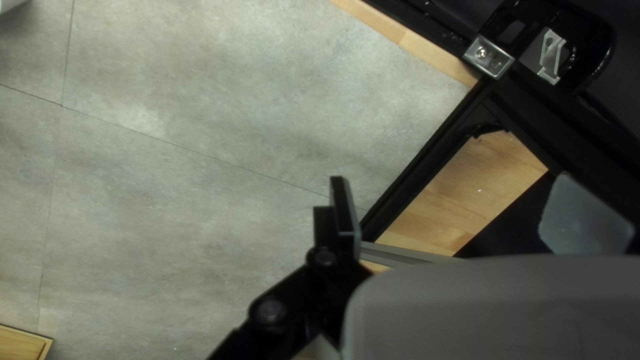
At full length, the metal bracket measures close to 35 millimetres.
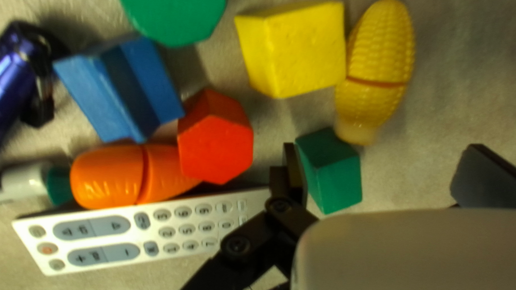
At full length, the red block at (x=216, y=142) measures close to 50 millimetres.
